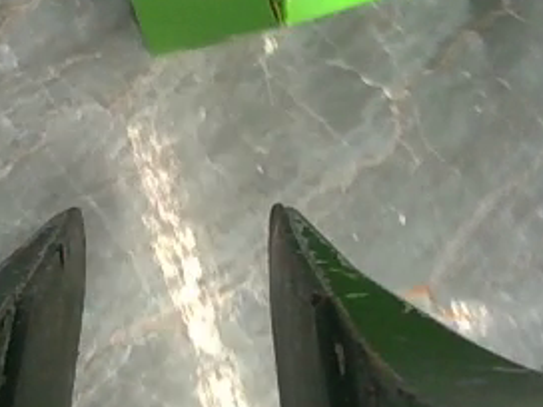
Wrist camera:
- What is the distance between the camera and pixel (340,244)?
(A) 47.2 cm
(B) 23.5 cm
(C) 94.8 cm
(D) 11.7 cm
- B
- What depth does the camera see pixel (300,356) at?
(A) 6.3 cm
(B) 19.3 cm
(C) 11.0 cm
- C
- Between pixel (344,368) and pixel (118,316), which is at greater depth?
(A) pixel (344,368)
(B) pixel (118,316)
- B
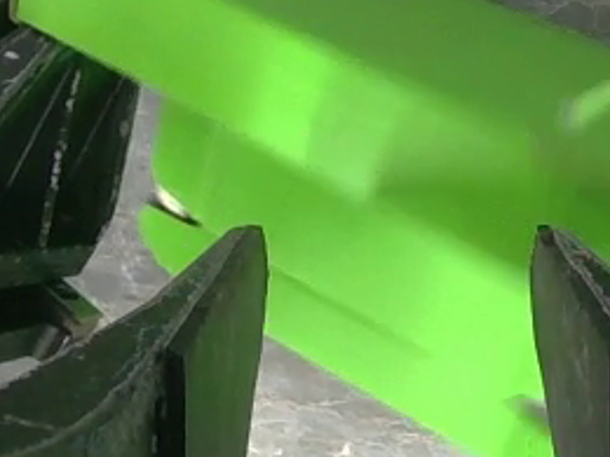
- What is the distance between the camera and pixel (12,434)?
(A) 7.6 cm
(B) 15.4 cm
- A
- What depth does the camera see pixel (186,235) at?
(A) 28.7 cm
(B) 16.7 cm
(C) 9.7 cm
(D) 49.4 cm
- A
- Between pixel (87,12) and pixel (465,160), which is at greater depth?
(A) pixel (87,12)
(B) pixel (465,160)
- A
